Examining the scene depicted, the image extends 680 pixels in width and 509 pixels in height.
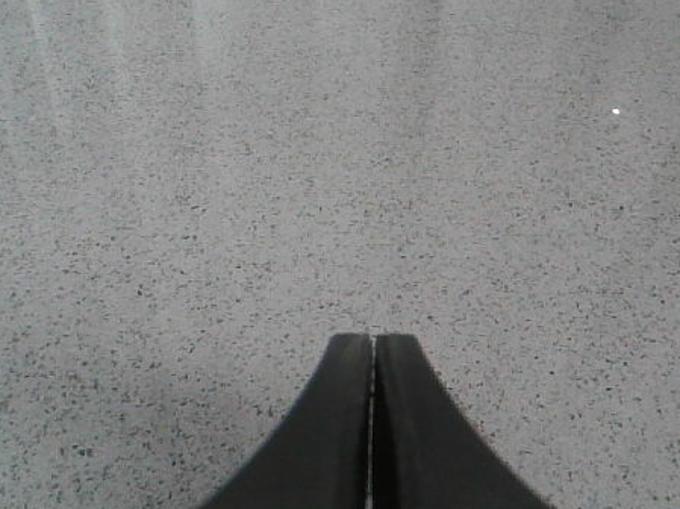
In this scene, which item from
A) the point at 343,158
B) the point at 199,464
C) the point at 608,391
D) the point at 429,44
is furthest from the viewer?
the point at 429,44

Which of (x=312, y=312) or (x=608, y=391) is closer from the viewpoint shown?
(x=608, y=391)

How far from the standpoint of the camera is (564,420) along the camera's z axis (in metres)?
0.363

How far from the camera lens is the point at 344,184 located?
0.475m

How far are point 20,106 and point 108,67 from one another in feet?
0.229

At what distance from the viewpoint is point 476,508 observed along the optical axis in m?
0.070

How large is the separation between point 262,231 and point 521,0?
1.157 ft

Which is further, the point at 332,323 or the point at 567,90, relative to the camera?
the point at 567,90

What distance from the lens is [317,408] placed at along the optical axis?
9.0 cm

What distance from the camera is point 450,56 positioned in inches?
22.81

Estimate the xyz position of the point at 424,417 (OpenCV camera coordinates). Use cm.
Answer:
(1.0, 1.9, 8.8)

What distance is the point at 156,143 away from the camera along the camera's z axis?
50.0cm

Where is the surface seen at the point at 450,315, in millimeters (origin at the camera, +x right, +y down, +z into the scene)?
(60, 33, 405)

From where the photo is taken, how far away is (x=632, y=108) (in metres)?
0.537

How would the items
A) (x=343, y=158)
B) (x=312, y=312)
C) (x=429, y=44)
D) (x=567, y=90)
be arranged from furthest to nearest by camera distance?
(x=429, y=44) → (x=567, y=90) → (x=343, y=158) → (x=312, y=312)

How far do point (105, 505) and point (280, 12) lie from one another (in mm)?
424

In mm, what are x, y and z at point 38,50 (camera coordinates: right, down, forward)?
(-229, -155, 573)

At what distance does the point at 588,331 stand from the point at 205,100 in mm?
305

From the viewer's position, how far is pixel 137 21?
60.3cm

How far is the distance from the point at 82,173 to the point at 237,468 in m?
0.229

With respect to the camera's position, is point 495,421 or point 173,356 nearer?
point 495,421

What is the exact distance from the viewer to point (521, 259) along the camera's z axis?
1.425 feet

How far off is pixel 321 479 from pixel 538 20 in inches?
24.10
